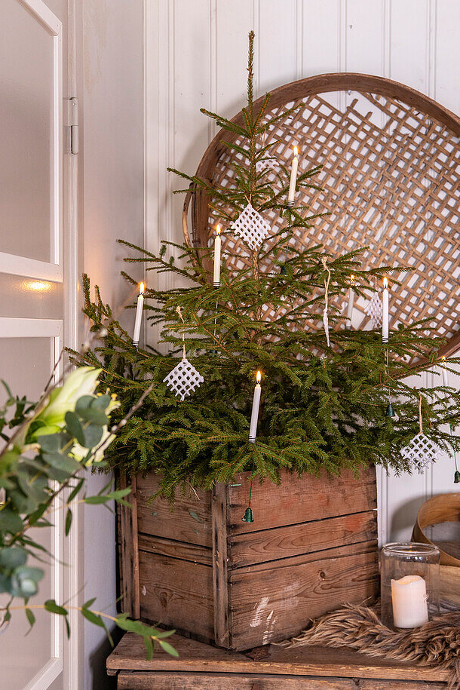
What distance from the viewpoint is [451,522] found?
5.21 ft

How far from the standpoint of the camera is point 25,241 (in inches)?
39.0

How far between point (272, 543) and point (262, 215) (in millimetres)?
811

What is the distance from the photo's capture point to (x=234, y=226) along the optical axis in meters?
1.19

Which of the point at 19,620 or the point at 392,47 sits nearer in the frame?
the point at 19,620

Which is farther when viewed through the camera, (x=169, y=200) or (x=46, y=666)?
(x=169, y=200)

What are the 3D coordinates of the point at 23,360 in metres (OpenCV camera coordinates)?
(-0.31, 0.02, 0.98)

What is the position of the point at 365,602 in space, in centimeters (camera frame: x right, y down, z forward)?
(29, 54, 137)

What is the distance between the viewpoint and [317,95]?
162cm

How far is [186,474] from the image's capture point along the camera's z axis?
3.88 feet

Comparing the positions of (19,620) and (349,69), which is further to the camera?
(349,69)

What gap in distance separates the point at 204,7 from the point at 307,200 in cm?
56

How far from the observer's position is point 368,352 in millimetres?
1147

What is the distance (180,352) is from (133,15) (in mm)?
820

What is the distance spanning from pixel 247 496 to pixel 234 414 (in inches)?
6.0

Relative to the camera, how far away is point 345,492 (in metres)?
1.34

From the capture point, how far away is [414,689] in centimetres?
112

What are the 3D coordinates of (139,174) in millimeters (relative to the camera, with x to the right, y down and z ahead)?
(-227, -426, 1663)

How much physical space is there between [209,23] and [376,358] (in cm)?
104

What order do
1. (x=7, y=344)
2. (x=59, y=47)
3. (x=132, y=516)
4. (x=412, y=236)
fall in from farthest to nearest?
(x=412, y=236), (x=132, y=516), (x=59, y=47), (x=7, y=344)

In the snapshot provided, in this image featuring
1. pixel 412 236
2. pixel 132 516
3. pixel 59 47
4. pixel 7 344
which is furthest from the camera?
pixel 412 236

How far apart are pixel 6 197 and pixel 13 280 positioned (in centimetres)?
12

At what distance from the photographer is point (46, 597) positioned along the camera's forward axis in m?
1.05
